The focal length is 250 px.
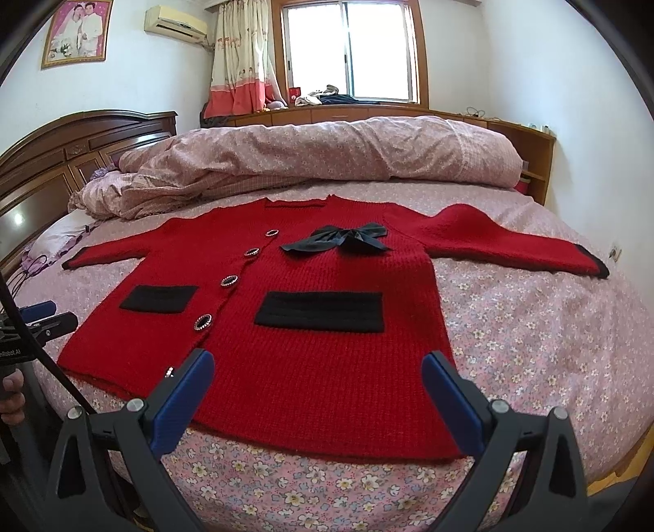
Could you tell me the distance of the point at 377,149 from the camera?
57.0 cm

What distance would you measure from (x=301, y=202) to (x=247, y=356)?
39.2 cm

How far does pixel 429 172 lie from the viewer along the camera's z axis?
1.946ft

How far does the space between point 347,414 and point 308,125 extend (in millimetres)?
663

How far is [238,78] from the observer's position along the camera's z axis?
1890 millimetres

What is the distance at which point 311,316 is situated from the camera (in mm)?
230

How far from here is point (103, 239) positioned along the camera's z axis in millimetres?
551

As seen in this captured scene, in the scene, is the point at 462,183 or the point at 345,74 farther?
the point at 345,74

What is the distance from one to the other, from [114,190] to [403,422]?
1088 mm

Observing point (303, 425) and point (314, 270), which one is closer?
point (303, 425)

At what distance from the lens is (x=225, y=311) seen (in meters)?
0.25

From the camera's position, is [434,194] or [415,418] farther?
[434,194]

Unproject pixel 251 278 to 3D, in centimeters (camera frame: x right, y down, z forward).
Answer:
(-7.5, -0.1, 29.0)

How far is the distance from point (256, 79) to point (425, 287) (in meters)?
2.67

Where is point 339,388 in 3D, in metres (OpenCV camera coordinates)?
(0.017, 0.080, 0.171)

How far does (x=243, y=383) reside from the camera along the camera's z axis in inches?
7.00

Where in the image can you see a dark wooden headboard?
[61, 155]

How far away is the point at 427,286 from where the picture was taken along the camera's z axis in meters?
0.23
